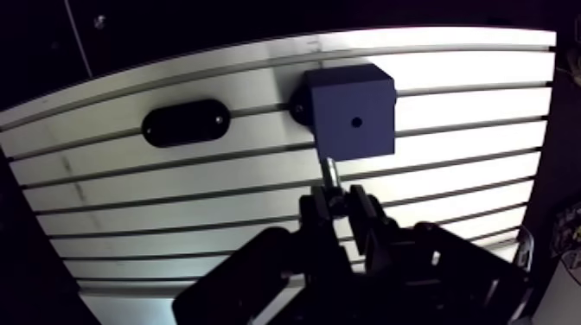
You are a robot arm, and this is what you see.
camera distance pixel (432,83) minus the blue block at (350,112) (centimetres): 5.4
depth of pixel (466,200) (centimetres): 41.9
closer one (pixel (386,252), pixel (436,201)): pixel (386,252)
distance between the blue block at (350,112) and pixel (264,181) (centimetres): 15.5
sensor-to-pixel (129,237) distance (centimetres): 44.7
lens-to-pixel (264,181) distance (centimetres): 40.1
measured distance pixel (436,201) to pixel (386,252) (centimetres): 35.5
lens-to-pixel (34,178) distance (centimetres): 39.9
